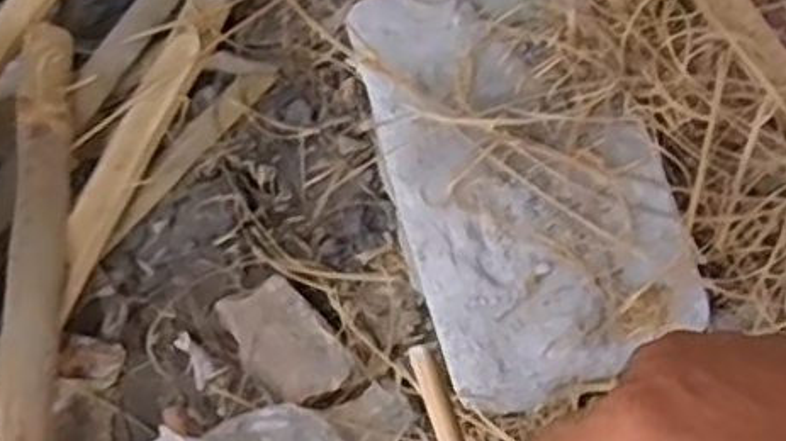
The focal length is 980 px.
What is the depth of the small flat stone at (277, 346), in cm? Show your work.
Edges: (243, 292), (324, 396)
True size ≈ 10.3 cm
Apparent size = √((324 - 243)² + (396 - 292)²) = 132 px
Depth = focal length · true size / apparent size = 980 · 10.3 / 132 = 76.5 cm
